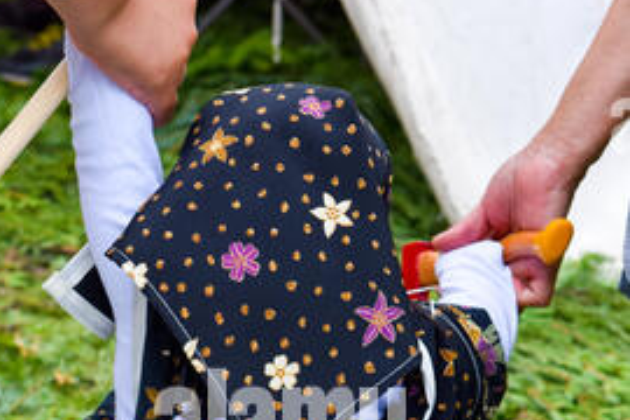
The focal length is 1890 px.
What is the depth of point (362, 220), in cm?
148.4
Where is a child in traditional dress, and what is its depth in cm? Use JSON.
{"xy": [274, 325], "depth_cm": 145.5}
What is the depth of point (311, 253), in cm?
146.1
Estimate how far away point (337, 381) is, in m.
1.461
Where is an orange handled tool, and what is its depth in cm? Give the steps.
Pixel: (512, 250)
Edges: (402, 271), (572, 234)
Span in pixels = √((572 - 402)² + (271 - 234)²) = 174 px
True span ≈ 15.3 cm
Distance from the camera = focal length × true span / span in pixels = 1890 × 15.3 / 174 = 166.2 cm
